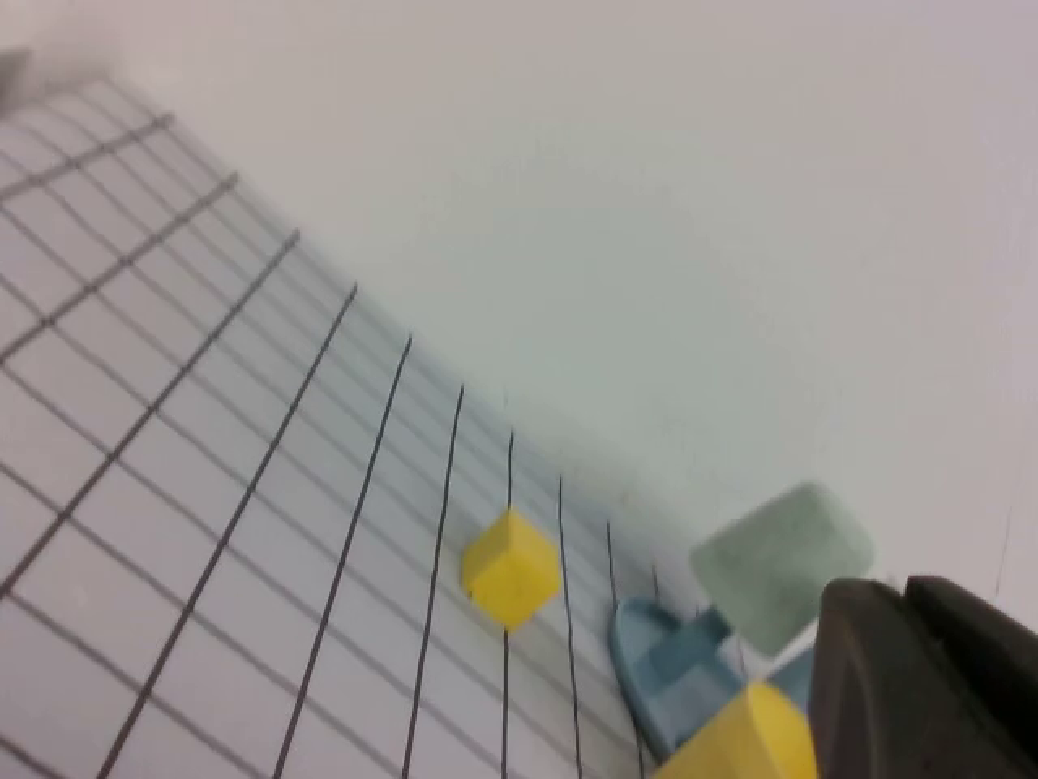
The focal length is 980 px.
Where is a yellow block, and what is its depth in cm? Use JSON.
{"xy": [510, 567], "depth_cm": 46.4}
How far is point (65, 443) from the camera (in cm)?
32.8
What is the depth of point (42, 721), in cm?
25.2
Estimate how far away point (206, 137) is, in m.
0.601
